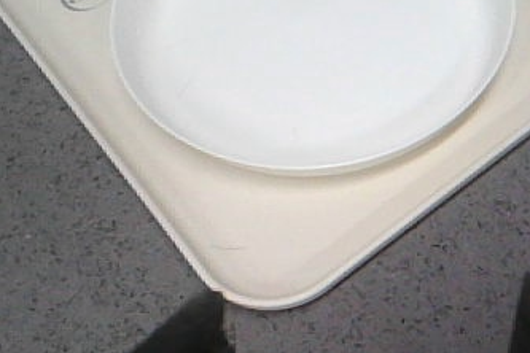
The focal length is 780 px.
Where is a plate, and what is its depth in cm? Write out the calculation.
Position in the image: (312, 19)
Edge pixels: (112, 21), (513, 21)
Apparent size = 513 - 112 = 401 px
Actual size ≈ 18.2 cm
Distance from the camera = focal length * actual size / apparent size = 780 * 18.2 / 401 = 35.4 cm
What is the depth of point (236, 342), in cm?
29.2
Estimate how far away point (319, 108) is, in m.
0.34
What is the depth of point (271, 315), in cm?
29.7
